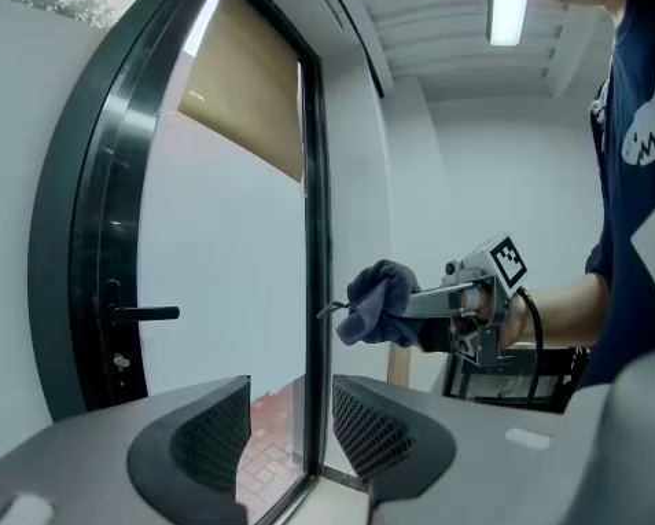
**Can you estimate how far the handle located at (143, 314) is from the cloth located at (381, 301) in centimeters?**
36.8 centimetres

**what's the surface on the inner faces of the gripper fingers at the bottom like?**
they're black with a textured, grid-like pattern.

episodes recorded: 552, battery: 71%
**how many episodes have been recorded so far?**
552 episodes have been recorded so far.

**Depth of the cloth located at (381, 301) from the viewer in centimeters?**
22.5 centimetres

**From where this photo was taken, how far away is the spot at (284, 391) in centimeters?**
83.5 centimetres

**what is distance between the spot at (99, 293) and the spot at (462, 421)
Report lengths in centimeters.**
43.0 centimetres

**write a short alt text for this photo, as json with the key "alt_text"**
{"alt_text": "wrist camera view of a dark-framed glass door, with a person on the right using a hand-held gripper to hold a cloth"}

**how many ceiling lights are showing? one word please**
one

